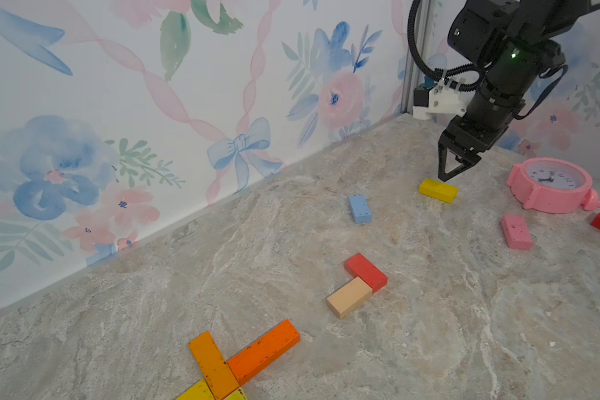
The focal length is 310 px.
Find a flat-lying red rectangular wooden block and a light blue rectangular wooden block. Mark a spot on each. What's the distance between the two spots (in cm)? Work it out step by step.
Flat-lying red rectangular wooden block: at (246, 364), depth ~ 36.8 cm
Light blue rectangular wooden block: at (358, 201), depth ~ 56.5 cm
Offset across the image ~ 26.2 cm
Depth offset = 56.5 - 36.8 = 19.7 cm
Straight-line distance = sqrt(offset across the image**2 + depth offset**2) = sqrt(26.2**2 + 19.7**2) = 32.8 cm
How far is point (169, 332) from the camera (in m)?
0.423
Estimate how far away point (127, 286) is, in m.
0.484
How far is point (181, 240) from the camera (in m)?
0.547
